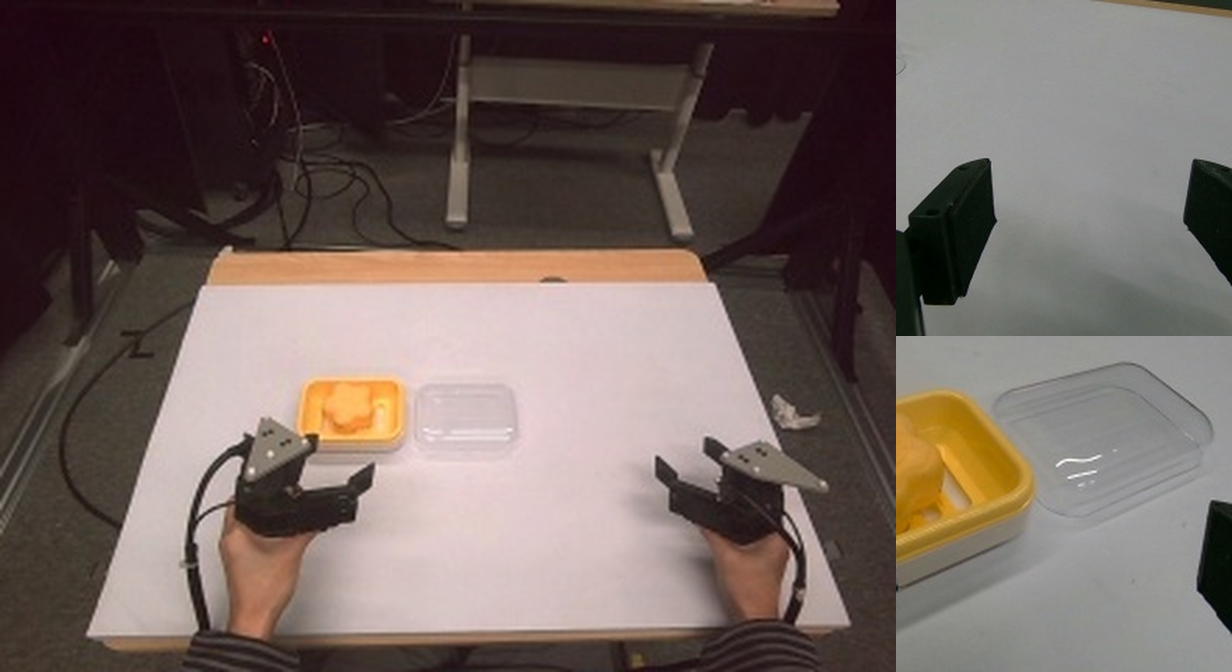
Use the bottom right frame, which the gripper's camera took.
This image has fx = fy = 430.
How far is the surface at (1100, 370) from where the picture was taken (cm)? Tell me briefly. Close to 34.4 centimeters.
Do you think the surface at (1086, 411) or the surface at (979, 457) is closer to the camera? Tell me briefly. The nearer one is the surface at (979, 457).
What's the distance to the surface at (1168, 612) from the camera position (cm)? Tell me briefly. Its depth is about 21.2 centimeters.
